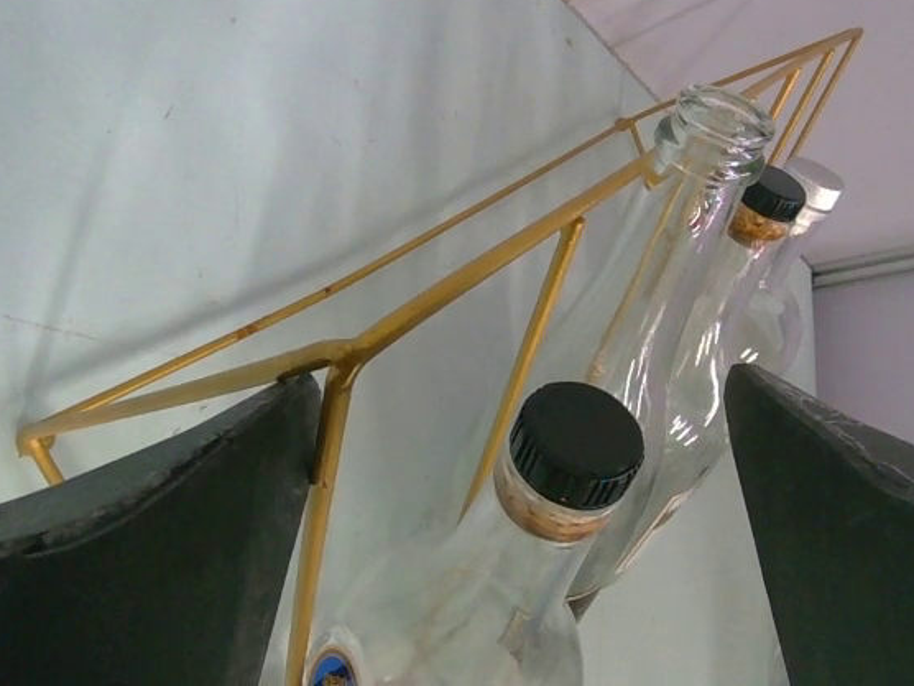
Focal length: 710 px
Which side of the frame should the arm head for if it wants to avoid the bottle near 694,443: left or right?
left

Which direction should the black cap near 577,438 be pushed, toward the camera or away from the camera, so it ends up the same distance from the lens as the bottle near 694,443?
away from the camera

